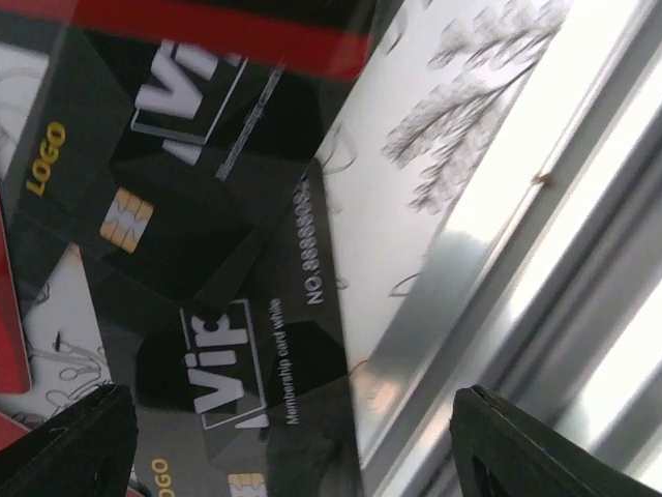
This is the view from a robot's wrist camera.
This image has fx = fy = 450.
Prompt: To point the jaws dead-on at the black VIP card seen at (163, 155), how much should they move horizontally and vertically in the end effector's frame? Answer in millimeters. Format: JSON Count left and up as positive.
Response: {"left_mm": 26, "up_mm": 50}

